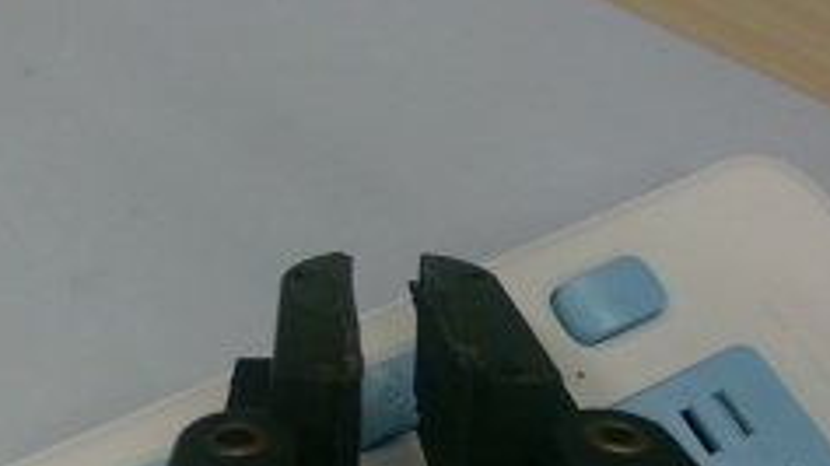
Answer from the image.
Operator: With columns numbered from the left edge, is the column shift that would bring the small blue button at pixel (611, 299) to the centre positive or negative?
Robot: negative
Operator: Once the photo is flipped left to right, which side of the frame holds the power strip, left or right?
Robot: left
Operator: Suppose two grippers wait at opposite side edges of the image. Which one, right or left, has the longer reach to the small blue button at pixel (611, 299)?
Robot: left
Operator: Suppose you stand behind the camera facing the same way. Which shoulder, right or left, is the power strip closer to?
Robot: right
